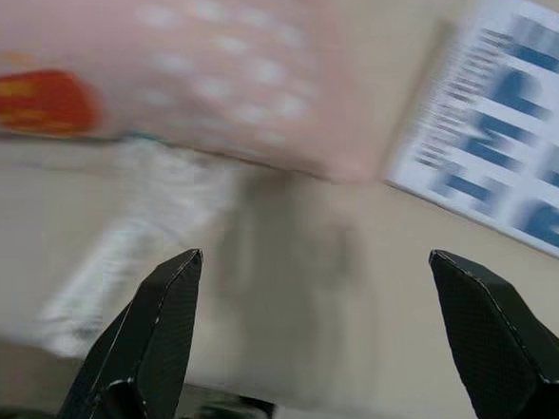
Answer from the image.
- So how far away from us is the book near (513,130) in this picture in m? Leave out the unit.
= 0.284
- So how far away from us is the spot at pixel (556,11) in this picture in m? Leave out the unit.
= 0.308
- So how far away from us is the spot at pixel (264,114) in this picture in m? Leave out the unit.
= 0.250
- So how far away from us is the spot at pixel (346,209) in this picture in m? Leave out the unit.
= 0.306
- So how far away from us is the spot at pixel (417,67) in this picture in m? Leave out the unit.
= 0.295
